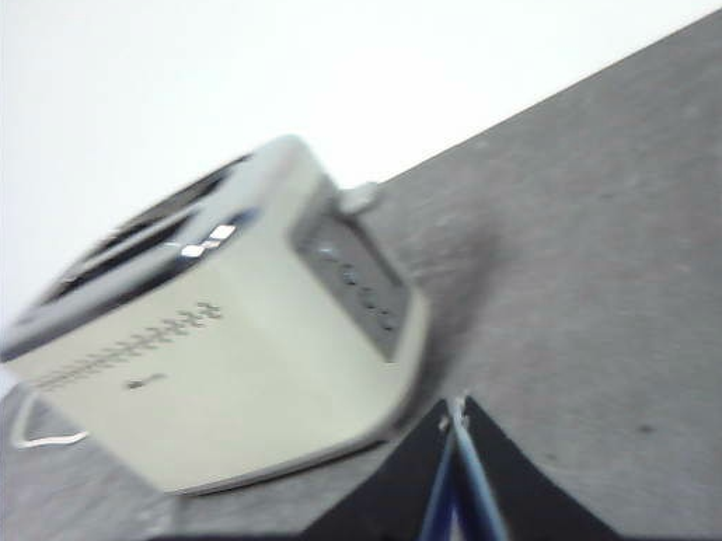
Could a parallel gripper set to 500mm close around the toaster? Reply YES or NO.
YES
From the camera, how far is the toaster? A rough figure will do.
Approximately 360mm
